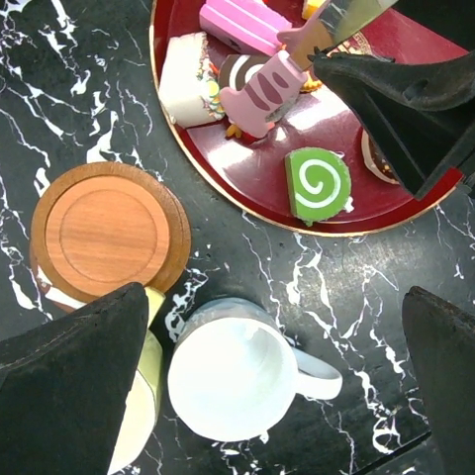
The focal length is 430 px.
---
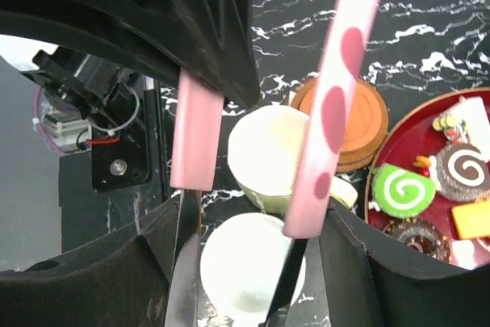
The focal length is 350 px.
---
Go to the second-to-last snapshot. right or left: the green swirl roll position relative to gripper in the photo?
right

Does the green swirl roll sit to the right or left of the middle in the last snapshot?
right

